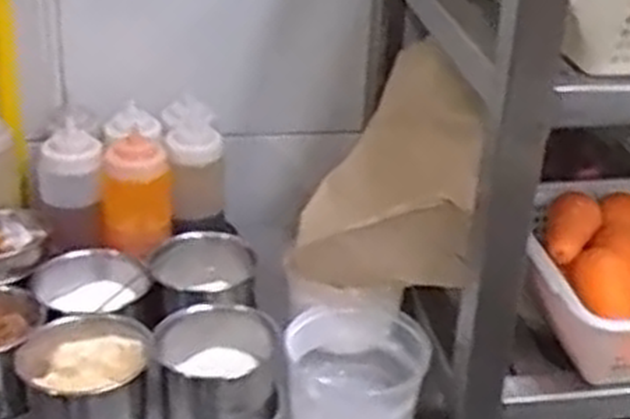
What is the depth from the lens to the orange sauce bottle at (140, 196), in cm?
105.0
